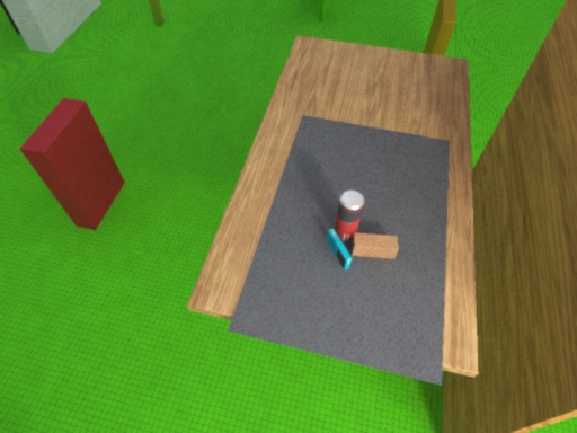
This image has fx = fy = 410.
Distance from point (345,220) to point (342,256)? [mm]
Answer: 81
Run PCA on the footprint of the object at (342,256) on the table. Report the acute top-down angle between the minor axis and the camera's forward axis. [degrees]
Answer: 66
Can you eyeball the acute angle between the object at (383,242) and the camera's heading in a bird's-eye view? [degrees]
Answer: 86
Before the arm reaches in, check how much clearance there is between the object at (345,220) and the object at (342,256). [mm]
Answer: 11
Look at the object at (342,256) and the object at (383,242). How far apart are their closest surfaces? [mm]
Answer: 21
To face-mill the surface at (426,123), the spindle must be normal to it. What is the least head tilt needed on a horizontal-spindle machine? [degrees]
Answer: 90
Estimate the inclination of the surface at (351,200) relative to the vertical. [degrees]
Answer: 88
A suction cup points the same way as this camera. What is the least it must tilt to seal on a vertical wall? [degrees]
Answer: 54
